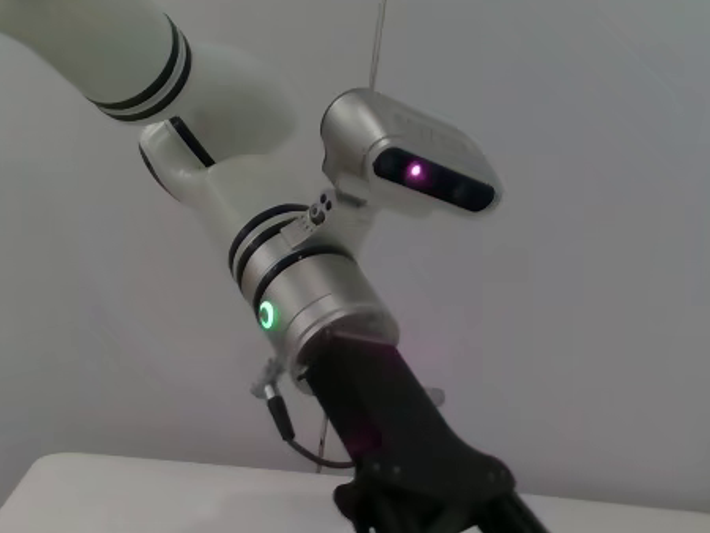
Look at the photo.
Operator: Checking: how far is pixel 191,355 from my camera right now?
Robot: Pixel 191,355 appears at a camera distance of 741 mm.
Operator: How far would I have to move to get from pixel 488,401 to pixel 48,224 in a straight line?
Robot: Straight-line distance, pixel 488,401 to pixel 48,224: 365 mm.
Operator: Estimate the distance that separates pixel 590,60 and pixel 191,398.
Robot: The distance separating pixel 590,60 and pixel 191,398 is roughly 403 mm.
